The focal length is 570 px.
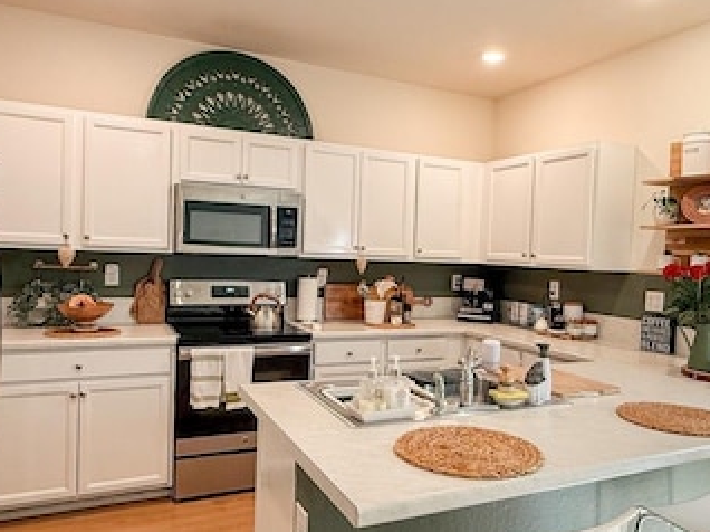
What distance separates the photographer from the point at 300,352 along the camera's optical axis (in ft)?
11.6

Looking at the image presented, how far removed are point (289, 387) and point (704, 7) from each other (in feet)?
9.07

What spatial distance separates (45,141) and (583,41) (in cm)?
309

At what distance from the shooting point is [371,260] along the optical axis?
4210mm

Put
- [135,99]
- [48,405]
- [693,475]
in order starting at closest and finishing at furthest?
1. [693,475]
2. [48,405]
3. [135,99]

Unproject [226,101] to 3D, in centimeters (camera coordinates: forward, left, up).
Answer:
(390, 82, 108)

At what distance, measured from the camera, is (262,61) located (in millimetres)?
3989

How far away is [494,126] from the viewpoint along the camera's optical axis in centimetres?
473

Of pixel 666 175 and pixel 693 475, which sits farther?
pixel 666 175

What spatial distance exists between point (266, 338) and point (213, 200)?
35.3 inches

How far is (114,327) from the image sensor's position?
3.58 meters

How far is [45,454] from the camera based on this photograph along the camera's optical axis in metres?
3.00

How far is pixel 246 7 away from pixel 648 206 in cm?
257

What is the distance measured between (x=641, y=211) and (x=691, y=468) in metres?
1.79

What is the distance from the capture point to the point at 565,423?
1738 mm

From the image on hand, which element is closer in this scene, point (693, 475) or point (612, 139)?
point (693, 475)

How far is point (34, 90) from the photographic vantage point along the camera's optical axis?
350 cm

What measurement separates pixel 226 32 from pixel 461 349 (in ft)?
8.37

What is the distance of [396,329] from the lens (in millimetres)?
3853

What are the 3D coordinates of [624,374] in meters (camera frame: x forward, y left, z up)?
(2.53, -1.25, -0.50)

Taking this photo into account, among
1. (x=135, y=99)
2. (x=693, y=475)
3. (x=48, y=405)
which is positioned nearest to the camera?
(x=693, y=475)

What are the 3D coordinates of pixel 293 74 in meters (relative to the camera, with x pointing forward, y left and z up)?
(4.08, 0.40, 1.33)
